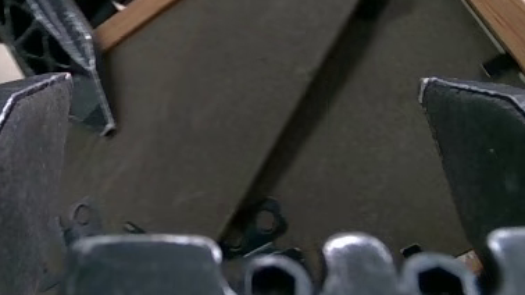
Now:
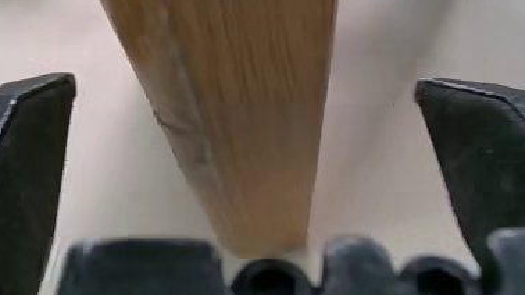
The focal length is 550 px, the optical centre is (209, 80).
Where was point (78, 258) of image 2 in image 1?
on the gripper
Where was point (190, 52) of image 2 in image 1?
moved
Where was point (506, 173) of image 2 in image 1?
on the gripper
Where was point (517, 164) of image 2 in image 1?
on the gripper
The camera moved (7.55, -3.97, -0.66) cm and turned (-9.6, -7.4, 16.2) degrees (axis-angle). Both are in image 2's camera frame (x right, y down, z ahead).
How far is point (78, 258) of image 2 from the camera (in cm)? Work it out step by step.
Match in image 1: it moves with the camera, so can't triangulate
Depth: about 5.5 cm
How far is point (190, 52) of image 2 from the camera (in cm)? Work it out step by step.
Match in image 1: it moved, so can't triangulate
Depth: about 9.3 cm
